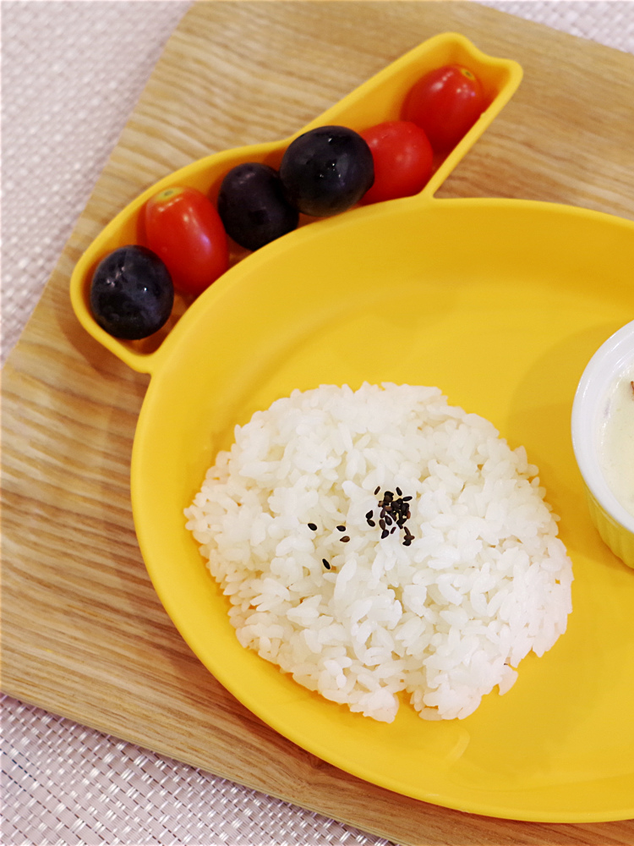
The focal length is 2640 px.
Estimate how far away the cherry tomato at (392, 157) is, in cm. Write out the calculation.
Edges: (396, 120), (396, 198)
True span ~ 2.4 cm
Apparent span = 198 - 120 = 78 px
Distance = focal length * true span / apparent span = 2640 * 2.4 / 78 = 81.2 cm
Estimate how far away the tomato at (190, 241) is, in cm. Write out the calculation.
Edges: (157, 193), (215, 280)
True span ~ 3.1 cm
Apparent span = sqrt((215 - 157)**2 + (280 - 193)**2) = 105 px
Distance = focal length * true span / apparent span = 2640 * 3.1 / 105 = 77.9 cm
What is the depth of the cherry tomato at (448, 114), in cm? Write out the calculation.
Edges: (475, 75), (422, 129)
True span ~ 2.3 cm
Apparent span = sqrt((475 - 422)**2 + (129 - 75)**2) = 76 px
Distance = focal length * true span / apparent span = 2640 * 2.3 / 76 = 79.9 cm
